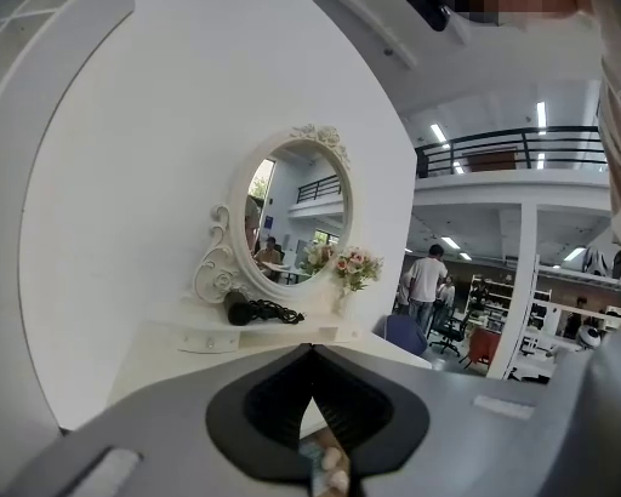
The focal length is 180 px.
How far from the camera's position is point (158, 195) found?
42.7cm

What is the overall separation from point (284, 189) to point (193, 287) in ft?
1.468

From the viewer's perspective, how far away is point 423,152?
309.8 centimetres

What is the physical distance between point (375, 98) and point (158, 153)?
1.122 m

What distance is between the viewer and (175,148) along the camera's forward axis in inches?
17.06

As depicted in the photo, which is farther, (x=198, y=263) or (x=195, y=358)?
(x=198, y=263)

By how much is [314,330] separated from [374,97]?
4.236 feet

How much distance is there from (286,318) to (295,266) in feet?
0.726

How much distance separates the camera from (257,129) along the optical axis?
0.558 m

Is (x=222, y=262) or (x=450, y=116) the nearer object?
(x=222, y=262)

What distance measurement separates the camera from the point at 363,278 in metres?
0.715

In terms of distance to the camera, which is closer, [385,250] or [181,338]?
[181,338]

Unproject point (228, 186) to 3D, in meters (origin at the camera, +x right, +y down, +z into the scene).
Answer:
(-0.255, -0.199, 0.533)

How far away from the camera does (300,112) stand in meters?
0.634

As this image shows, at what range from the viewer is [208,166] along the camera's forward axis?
493 millimetres

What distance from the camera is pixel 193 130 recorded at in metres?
0.452

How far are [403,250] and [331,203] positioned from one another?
0.686 metres

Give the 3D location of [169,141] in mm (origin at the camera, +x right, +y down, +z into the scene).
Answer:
(-413, -325, 420)

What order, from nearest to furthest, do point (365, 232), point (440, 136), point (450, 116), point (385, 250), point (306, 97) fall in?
1. point (306, 97)
2. point (365, 232)
3. point (385, 250)
4. point (450, 116)
5. point (440, 136)

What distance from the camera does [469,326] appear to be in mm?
3030

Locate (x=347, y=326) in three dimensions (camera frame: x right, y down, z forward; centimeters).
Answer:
(14.9, 31.2, 68.3)

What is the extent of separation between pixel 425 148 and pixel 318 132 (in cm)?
352.1

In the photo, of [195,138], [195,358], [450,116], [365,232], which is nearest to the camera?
[195,358]
